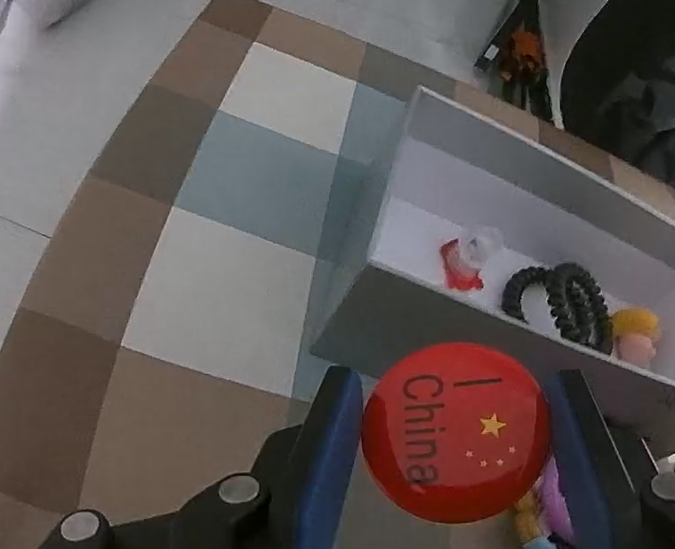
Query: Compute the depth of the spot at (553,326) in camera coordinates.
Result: About 0.253m.
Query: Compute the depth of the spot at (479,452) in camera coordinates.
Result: About 0.098m.
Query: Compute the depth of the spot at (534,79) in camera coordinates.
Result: About 1.087m.
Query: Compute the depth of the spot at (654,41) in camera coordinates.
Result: About 0.476m.
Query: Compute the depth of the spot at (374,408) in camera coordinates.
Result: About 0.109m.
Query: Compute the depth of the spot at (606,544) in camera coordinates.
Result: About 0.066m.
